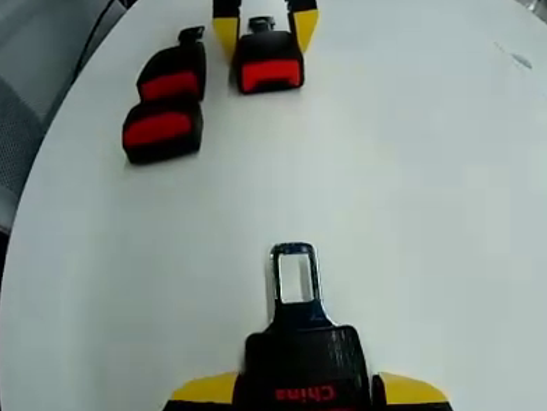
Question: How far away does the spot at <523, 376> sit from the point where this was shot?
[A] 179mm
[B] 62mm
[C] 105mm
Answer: [C]

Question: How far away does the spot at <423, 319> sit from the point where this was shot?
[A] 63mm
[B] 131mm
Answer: [B]

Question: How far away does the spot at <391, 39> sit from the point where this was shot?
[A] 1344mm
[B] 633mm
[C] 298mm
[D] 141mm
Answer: [C]

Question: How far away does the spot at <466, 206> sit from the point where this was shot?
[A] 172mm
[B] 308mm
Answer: [A]

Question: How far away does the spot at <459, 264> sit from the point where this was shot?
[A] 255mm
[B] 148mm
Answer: [B]

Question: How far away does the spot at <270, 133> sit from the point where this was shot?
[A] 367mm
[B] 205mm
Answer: [B]

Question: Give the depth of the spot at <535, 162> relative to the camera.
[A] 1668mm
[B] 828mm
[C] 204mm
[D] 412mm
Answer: [C]

